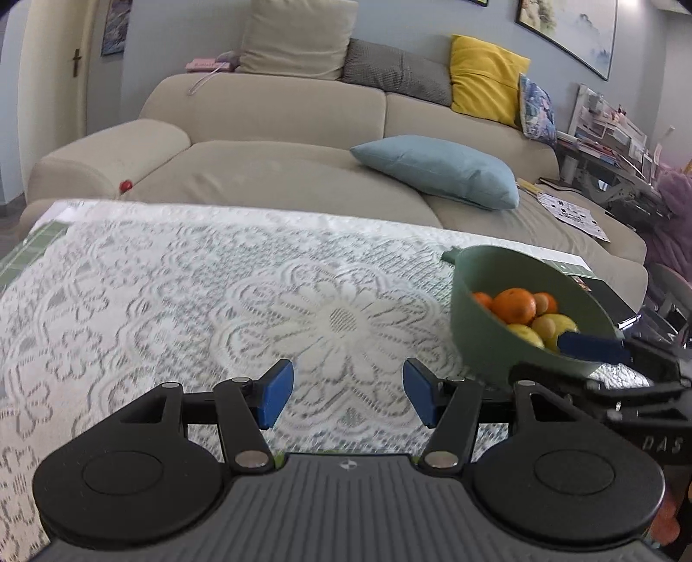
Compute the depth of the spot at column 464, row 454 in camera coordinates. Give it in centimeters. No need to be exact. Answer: The spot at column 464, row 454 sits about 6 cm away.
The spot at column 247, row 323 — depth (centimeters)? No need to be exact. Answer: 30 cm, roughly.
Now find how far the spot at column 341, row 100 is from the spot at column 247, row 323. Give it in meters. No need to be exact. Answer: Roughly 1.12 m.
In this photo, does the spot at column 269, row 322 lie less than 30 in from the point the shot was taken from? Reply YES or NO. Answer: YES
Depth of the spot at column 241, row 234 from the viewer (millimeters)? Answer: About 447 mm from the camera.
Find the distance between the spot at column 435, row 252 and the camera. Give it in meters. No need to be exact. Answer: The depth is 0.50 m.
